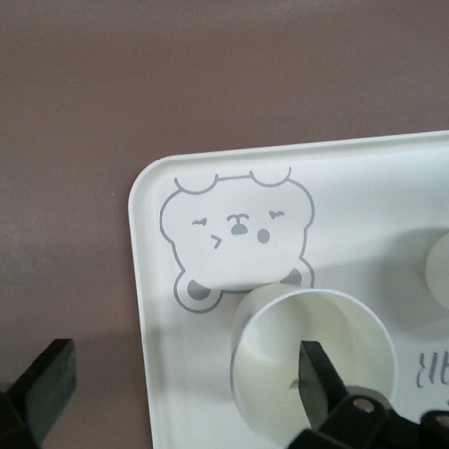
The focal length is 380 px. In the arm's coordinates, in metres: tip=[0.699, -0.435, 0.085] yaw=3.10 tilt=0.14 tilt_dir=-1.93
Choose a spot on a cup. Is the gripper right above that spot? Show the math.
Cup: pixel (272, 363)
Going straight down, the gripper lands at: (189, 317)
Gap right in the picture ≈ 0.054 m
Gap up in the picture ≈ -0.032 m
Picture right, in the arm's axes = (cos(yaw), sin(yaw)) = (cos(3.10), sin(3.10)) = (-0.999, 0.042)
Picture up, in the arm's axes = (-sin(yaw), cos(yaw)) = (-0.042, -0.999)
Move = gap right × picture right + gap up × picture up = 0.054 × (-0.999, 0.042) + (-0.032) × (-0.042, -0.999) = (-0.053, 0.034) m
Goal = tip + move = (0.699, -0.435) + (-0.053, 0.034) = (0.646, -0.401) m
Distance to move = √((-0.053)² + 0.034²) = 0.063 m
Lined up (within 0.02 m)? 0.063 ≥ 0.02, so no
